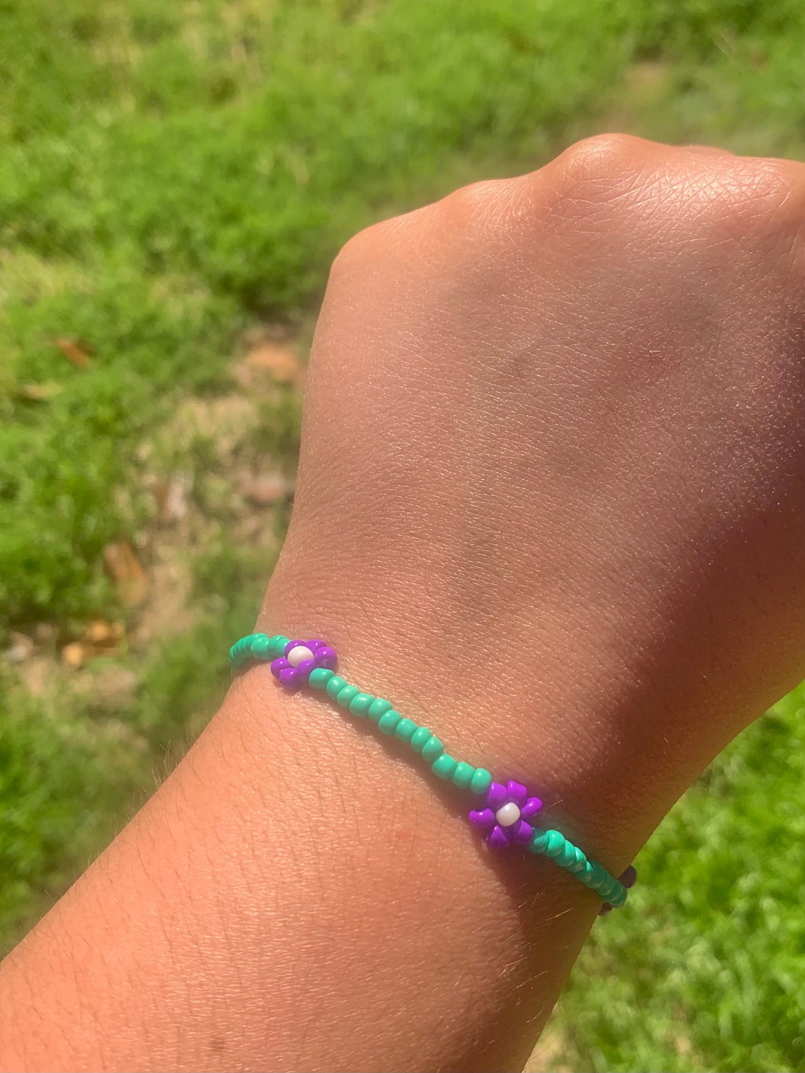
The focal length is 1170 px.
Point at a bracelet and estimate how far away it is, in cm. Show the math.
Location: (494, 794)
Endpoints: (252, 633), (626, 897)
Span in pixels = sqrt((626 - 252)**2 + (897 - 633)**2) = 458 px
Physical span ~ 5.8 cm
Distance from the camera = focal length * physical span / span in pixels = 1170 * 5.8 / 458 = 14.8 cm
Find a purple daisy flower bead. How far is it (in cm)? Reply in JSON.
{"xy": [507, 814], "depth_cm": 14.4}
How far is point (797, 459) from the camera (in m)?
0.151
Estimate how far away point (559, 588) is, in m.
0.156
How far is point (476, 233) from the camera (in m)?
0.164
